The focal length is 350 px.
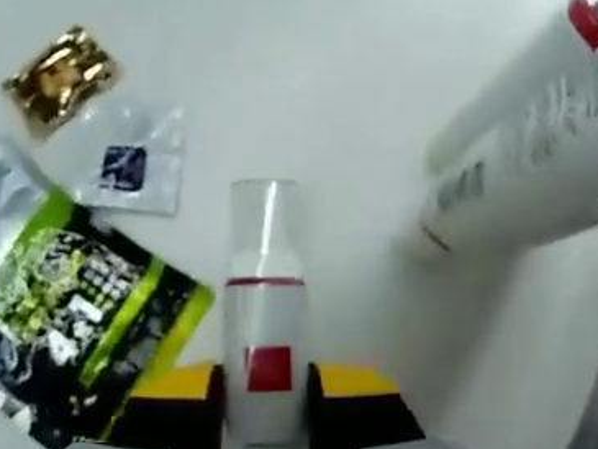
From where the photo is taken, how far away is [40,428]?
0.111 metres

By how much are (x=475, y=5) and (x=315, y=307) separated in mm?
330

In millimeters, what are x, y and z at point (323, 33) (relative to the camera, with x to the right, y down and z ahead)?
(19, -124, 204)

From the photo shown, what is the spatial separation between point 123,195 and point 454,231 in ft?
0.483

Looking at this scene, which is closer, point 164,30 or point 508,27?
point 164,30

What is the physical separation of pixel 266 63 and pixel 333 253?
0.115m

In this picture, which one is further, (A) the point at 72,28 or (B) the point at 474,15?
(B) the point at 474,15

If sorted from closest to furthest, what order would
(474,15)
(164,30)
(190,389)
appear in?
(190,389), (164,30), (474,15)

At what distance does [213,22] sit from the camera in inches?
7.42

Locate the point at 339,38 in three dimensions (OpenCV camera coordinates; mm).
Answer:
(30, -121, 206)

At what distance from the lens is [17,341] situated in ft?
0.389

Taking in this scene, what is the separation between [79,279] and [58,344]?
0.111ft

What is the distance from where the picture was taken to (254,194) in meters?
0.143

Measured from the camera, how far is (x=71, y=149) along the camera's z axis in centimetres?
14.9

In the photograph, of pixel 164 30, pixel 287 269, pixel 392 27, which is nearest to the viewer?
pixel 287 269

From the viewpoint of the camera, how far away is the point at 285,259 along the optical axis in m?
0.129

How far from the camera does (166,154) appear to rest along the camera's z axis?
160 millimetres

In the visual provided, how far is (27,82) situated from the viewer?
0.150m

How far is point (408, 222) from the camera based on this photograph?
0.182 meters

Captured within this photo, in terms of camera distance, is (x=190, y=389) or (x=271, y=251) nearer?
(x=190, y=389)

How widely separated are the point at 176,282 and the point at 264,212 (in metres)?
0.051

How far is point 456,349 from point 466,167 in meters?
0.105

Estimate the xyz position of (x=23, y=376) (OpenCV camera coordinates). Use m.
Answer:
(-0.126, 0.076, 0.115)
